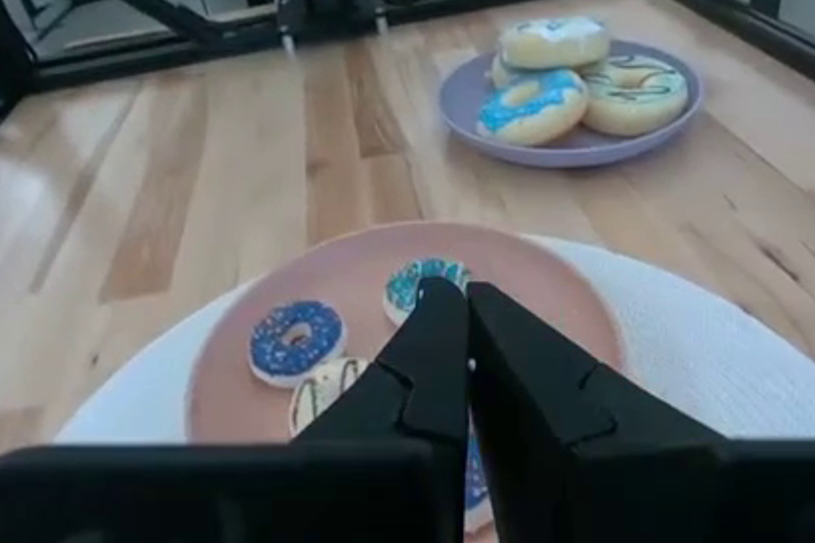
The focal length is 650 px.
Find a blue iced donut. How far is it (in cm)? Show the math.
Pixel: (300, 336)
Edges: (252, 370), (334, 312)
Size in the image = sqrt((334 - 252)^2 + (370 - 312)^2) = 100 px
Real size: about 4.8 cm
Depth = focal length * real size / size in the image = 650 * 4.8 / 100 = 31.2 cm
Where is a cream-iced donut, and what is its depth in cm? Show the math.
Pixel: (534, 110)
Edges: (484, 107), (586, 107)
Size in the image = 586 - 484 = 102 px
Real size: about 7.0 cm
Depth = focal length * real size / size in the image = 650 * 7.0 / 102 = 44.6 cm
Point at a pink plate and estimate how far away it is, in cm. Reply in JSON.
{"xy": [236, 408], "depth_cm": 29.7}
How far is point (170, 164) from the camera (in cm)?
53.5
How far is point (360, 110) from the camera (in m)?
0.568
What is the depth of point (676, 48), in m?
0.581
